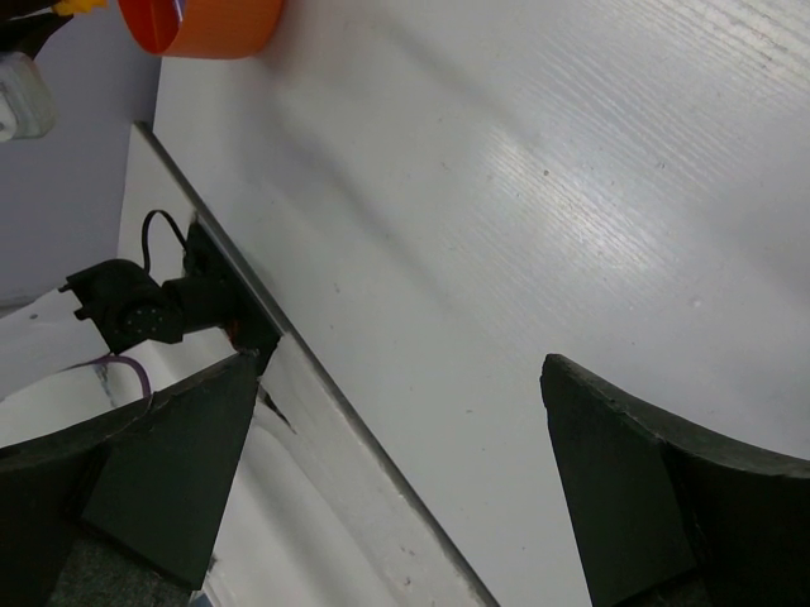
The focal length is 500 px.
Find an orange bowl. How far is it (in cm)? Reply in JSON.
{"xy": [218, 28], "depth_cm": 38.3}
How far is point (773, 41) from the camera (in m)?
0.210
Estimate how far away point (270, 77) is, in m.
0.453
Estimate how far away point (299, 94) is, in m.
0.429
